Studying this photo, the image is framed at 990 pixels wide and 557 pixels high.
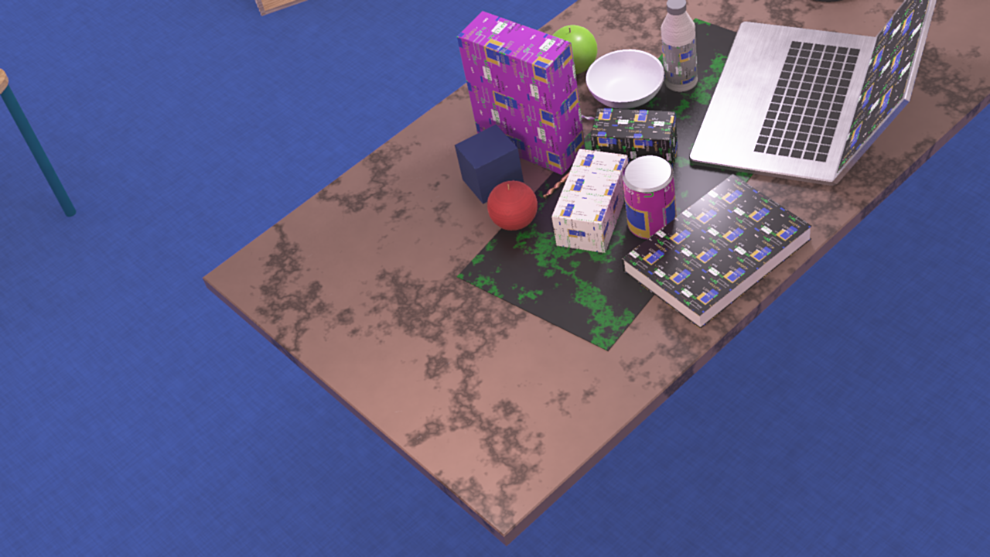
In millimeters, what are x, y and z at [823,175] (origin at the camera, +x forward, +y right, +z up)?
(2142, 494, 154)

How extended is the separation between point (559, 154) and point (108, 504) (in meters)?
1.382

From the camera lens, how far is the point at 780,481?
279.9 centimetres

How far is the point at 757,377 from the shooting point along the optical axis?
116.89 inches

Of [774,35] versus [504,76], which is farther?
[774,35]

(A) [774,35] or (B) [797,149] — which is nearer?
(B) [797,149]

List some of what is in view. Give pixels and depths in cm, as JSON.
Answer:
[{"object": "box", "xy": [524, 89], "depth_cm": 214.2}]

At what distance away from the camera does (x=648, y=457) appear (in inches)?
113.37

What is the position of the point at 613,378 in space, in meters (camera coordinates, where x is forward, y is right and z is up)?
(1.972, 0.164, -0.139)

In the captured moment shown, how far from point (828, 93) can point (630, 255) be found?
1.508 ft

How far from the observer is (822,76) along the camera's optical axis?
7.482ft

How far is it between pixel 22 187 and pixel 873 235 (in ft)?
7.012

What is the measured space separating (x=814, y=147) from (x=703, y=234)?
0.253 metres

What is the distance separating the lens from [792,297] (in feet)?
10.144

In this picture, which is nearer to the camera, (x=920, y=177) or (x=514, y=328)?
(x=514, y=328)

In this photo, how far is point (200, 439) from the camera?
307.5 cm

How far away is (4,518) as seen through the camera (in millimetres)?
3014

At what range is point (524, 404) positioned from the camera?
77.35 inches
